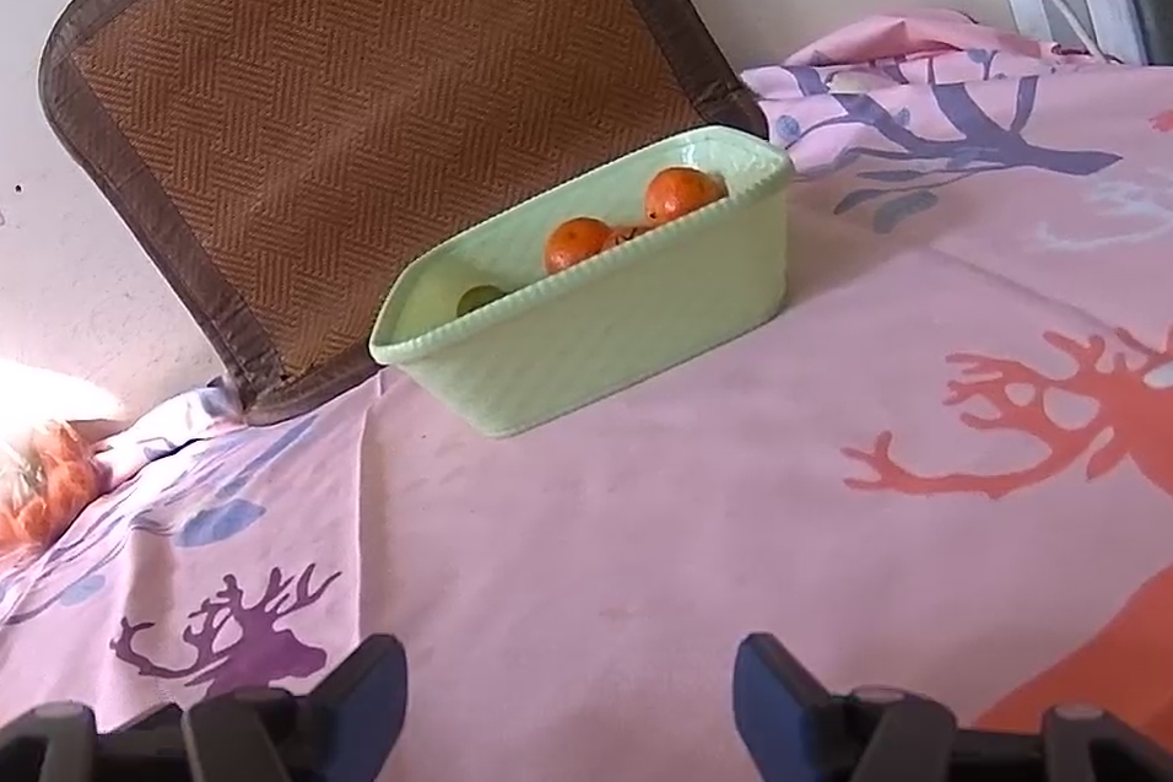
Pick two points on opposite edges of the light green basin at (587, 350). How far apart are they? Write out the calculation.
True size ≈ 15.0 cm
Opposite edges: (406, 372), (786, 198)
Size in pixels = √((786 - 406)² + (372 - 198)²) = 418 px
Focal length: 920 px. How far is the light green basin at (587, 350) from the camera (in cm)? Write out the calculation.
Distance = focal length · true size / size in pixels = 920 · 15.0 / 418 = 33.0 cm
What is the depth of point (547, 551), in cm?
27.2
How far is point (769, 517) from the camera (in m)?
0.24
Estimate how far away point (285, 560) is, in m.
0.35
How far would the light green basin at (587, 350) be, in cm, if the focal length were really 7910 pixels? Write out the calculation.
Distance = focal length · true size / size in pixels = 7910 · 15.0 / 418 = 283.9 cm
